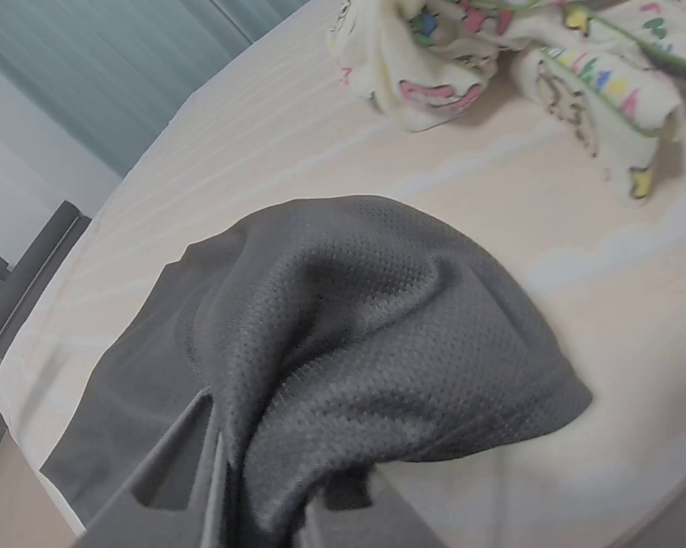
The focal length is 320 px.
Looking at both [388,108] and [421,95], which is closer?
[421,95]

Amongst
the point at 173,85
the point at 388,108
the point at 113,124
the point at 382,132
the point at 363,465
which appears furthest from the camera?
the point at 113,124

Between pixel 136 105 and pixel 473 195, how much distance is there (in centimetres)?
221.7

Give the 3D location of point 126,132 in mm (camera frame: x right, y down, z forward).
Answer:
(-1459, -964, 1768)

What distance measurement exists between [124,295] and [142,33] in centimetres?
176.7

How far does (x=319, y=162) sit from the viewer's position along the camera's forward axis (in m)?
0.255

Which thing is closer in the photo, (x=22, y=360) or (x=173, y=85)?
(x=22, y=360)

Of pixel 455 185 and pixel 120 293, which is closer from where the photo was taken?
pixel 455 185

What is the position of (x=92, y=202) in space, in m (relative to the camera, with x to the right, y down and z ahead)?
(-1.852, -0.492, 1.916)

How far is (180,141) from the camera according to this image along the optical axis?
2.223 feet

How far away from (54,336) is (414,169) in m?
0.589

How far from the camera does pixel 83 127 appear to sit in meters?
1.715

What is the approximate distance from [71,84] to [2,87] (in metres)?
0.667

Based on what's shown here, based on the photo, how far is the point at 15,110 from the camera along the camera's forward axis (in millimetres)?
1347

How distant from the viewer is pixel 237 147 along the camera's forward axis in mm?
393

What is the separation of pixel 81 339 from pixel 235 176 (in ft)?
0.960

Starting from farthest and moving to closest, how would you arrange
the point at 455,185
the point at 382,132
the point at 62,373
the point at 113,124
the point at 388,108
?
the point at 113,124
the point at 62,373
the point at 382,132
the point at 388,108
the point at 455,185

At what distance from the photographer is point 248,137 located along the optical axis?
0.393 m

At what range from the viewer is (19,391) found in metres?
0.364

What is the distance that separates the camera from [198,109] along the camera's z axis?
830mm

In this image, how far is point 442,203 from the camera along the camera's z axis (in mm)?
168

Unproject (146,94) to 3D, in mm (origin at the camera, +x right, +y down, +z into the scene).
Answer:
(-1154, -1089, 1541)

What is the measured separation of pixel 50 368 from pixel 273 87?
56.0 centimetres
